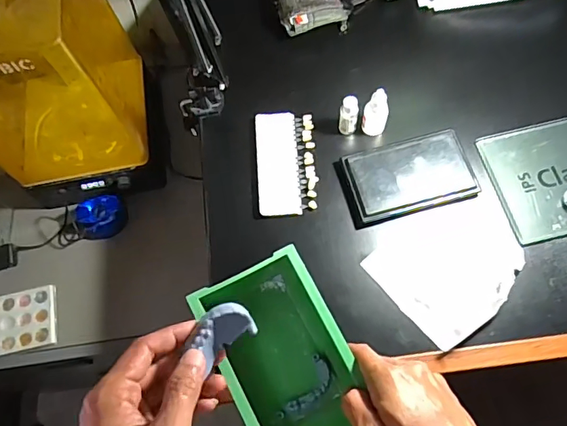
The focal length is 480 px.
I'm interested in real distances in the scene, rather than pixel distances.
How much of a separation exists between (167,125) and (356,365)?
657 mm

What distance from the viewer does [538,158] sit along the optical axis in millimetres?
617

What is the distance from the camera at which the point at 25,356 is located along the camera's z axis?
76.1 centimetres

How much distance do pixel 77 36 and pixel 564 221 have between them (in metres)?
0.634

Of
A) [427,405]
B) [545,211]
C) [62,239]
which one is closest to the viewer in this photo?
[427,405]

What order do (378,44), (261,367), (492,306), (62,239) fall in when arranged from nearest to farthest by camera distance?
(261,367), (492,306), (378,44), (62,239)

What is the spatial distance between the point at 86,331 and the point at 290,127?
468 mm

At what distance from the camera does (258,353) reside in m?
0.461

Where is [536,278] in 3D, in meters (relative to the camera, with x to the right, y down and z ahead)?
(0.296, 0.077, 0.559)

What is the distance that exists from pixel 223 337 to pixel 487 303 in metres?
0.337

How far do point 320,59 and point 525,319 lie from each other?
434mm

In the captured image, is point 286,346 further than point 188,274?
No

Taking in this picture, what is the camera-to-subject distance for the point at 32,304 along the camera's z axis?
2.574 ft

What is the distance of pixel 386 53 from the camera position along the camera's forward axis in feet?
2.354

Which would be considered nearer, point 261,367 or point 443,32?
point 261,367

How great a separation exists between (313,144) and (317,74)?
116 mm

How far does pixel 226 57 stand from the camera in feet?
2.137

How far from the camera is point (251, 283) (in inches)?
18.83

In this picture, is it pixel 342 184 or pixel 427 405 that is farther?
pixel 342 184

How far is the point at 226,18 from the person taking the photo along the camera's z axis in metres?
0.637

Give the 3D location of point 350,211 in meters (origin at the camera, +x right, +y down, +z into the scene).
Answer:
(0.084, -0.001, 0.600)

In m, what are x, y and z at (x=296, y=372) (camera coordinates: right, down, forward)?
(0.012, 0.152, 0.455)

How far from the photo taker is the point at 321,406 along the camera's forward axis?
45.1 cm
